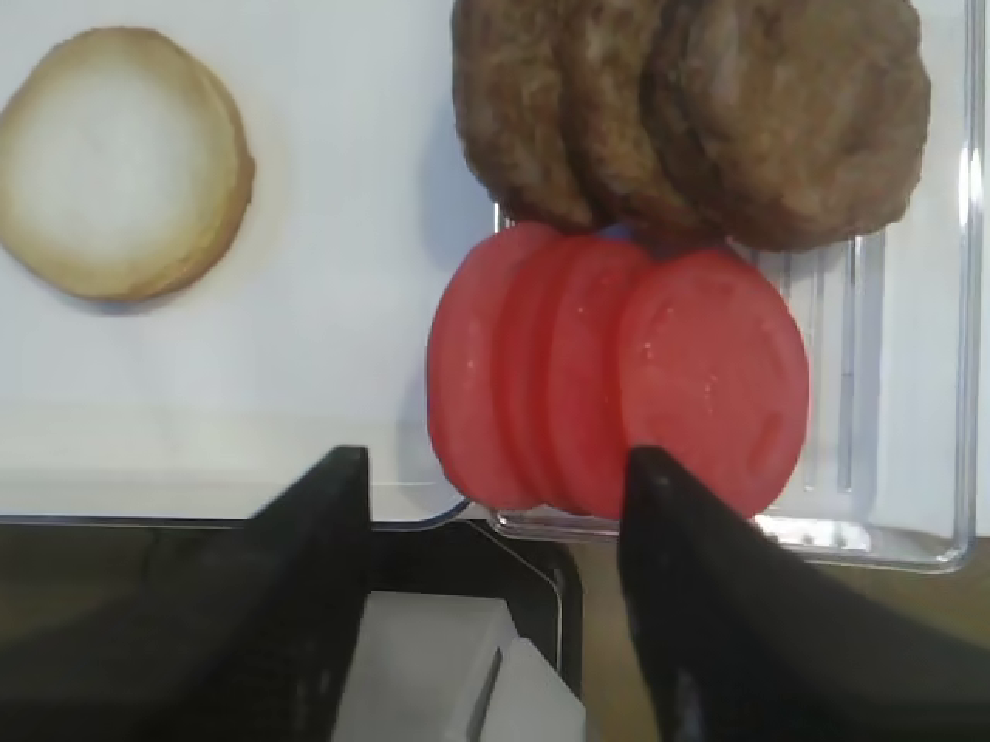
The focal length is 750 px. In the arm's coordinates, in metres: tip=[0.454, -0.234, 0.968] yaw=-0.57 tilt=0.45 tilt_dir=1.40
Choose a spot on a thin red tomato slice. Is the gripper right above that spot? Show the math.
Thin red tomato slice: pixel (582, 413)
Going straight down, the gripper lands at: (550, 451)
Offset right in the picture: about 0.008 m
Offset up in the picture: about 0.010 m
Picture right, in the arm's axes = (cos(yaw), sin(yaw)) = (cos(-0.57), sin(-0.57)) = (0.842, -0.540)
Picture up, in the arm's axes = (-sin(yaw), cos(yaw)) = (0.540, 0.842)
Move = offset right * picture right + offset up * picture up = 0.008 * (0.842, -0.540) + 0.010 * (0.540, 0.842) = (0.012, 0.004) m
Target = tip + move = (0.454, -0.234) + (0.012, 0.004) = (0.466, -0.230) m
Distance to move = sqrt(0.012^2 + 0.004^2) = 0.013 m
Lined up (within 0.02 m)? 0.013 < 0.02, so yes
